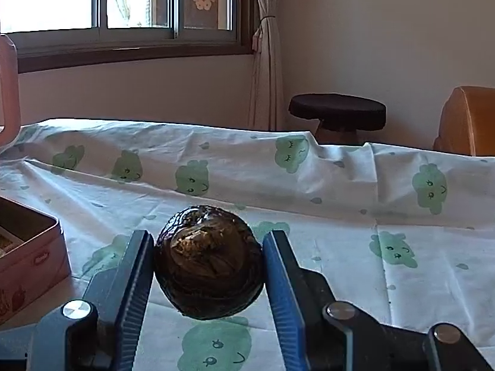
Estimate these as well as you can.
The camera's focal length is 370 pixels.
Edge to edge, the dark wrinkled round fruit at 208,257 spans 0.035 meters.
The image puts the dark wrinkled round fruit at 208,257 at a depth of 0.109 meters.
